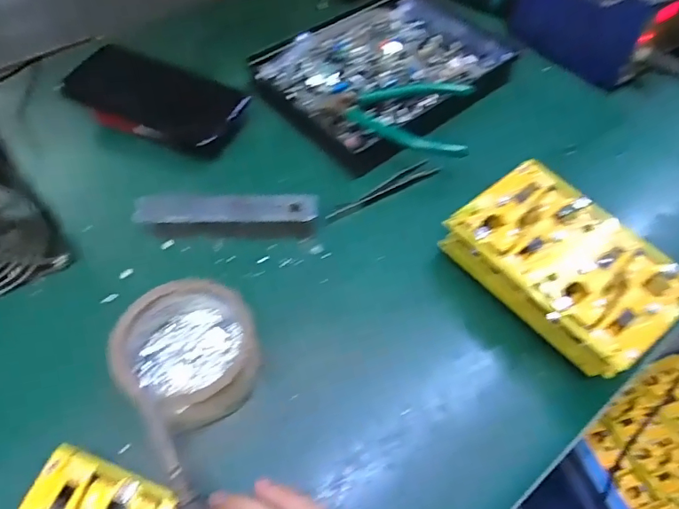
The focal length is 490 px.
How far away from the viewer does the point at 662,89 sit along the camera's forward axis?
1.705 ft

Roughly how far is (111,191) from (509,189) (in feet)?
1.068

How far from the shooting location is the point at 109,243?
15.46 inches

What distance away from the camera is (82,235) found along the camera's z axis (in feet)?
1.297

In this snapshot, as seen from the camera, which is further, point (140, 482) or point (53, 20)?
point (53, 20)

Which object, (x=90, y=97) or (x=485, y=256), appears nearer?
(x=485, y=256)

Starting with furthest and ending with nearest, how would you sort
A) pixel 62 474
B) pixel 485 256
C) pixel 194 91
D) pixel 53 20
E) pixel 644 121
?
pixel 53 20 > pixel 644 121 > pixel 194 91 > pixel 485 256 > pixel 62 474

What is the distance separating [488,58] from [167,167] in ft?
1.134

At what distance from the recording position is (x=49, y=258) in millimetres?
364

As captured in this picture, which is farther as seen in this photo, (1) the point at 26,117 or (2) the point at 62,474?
(1) the point at 26,117

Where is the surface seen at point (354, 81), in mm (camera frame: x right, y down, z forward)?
(14, -166, 471)

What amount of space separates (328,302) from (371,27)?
32.0cm

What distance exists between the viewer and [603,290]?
1.037ft

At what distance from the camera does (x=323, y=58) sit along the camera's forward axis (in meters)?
0.502

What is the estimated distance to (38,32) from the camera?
2259 millimetres

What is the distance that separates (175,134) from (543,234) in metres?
0.327

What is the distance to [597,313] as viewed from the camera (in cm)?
30.9

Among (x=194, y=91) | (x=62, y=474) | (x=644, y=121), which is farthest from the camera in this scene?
(x=644, y=121)

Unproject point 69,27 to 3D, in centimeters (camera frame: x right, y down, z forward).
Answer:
(-125.1, -105.1, 228.1)

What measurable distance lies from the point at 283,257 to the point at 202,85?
0.599 feet

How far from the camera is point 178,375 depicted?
327mm

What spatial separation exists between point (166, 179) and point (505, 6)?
16.92 inches

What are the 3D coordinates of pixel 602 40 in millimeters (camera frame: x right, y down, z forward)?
(262, -214, 492)
